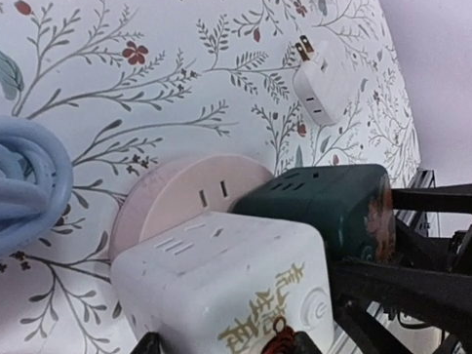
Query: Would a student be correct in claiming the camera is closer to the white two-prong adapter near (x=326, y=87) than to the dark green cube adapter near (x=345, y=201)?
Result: no
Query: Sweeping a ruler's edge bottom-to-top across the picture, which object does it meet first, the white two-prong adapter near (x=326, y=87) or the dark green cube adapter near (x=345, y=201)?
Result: the dark green cube adapter
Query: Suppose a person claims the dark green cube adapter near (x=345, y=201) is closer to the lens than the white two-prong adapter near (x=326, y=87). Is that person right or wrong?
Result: right
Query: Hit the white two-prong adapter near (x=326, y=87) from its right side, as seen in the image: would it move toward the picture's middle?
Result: yes
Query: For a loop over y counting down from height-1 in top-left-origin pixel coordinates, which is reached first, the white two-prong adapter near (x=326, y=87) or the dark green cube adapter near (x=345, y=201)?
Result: the dark green cube adapter
